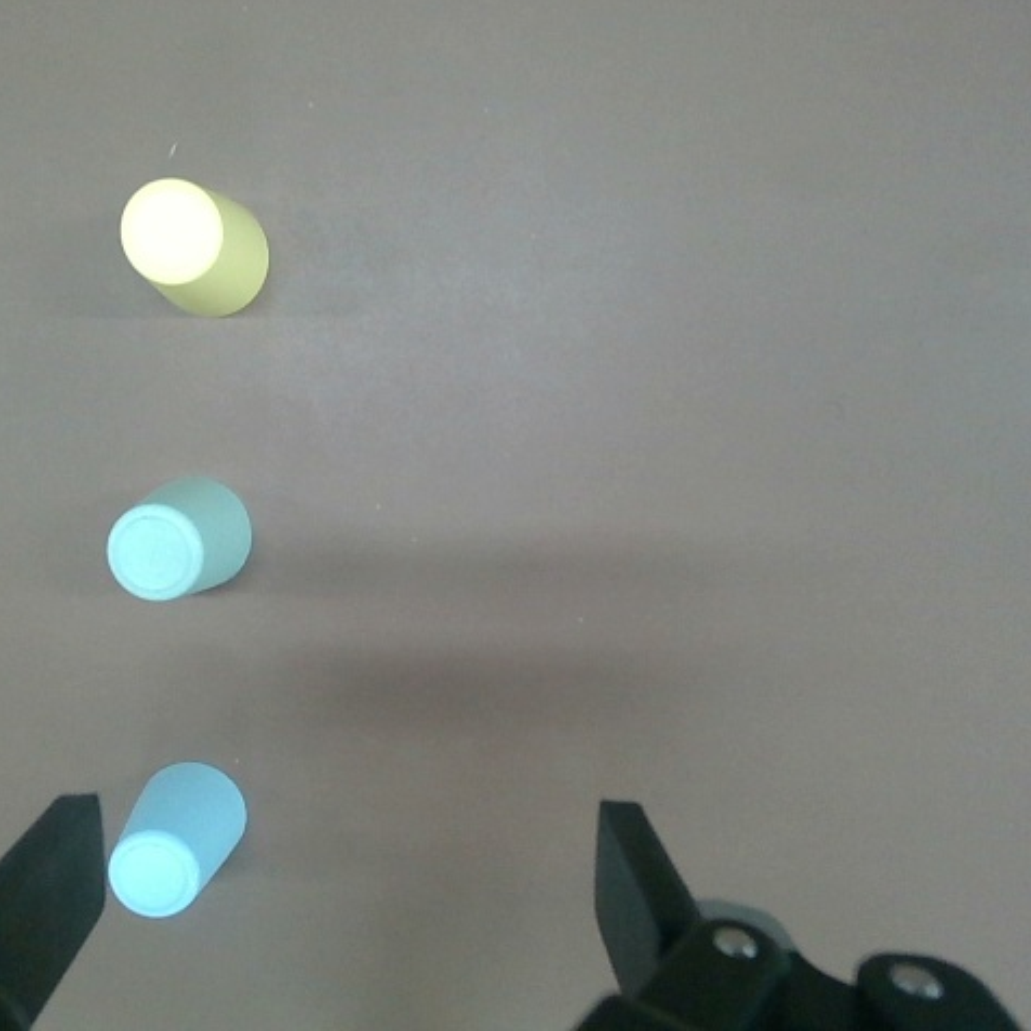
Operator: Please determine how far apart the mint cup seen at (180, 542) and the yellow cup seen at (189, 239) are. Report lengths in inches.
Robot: 6.6
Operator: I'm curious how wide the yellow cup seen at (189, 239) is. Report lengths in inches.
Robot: 2.5
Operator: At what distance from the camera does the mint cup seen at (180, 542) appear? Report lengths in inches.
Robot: 18.8
